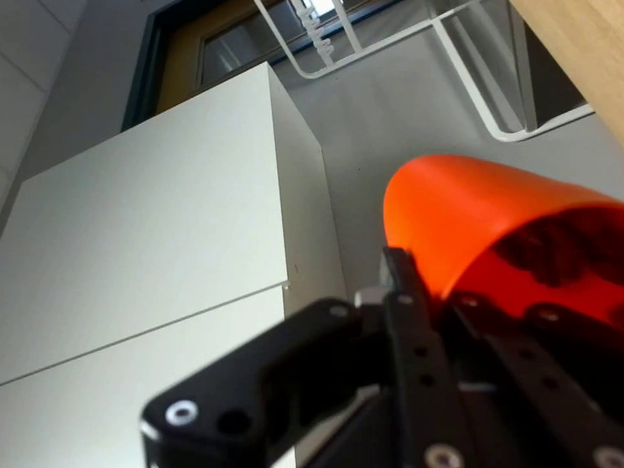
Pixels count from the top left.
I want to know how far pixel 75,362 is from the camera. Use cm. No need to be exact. 86cm
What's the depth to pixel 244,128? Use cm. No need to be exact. 100cm
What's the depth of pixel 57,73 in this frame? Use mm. 2050mm
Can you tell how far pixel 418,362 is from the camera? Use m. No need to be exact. 0.09m
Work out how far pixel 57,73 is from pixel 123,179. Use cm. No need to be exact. 127cm
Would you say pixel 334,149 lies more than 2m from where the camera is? no
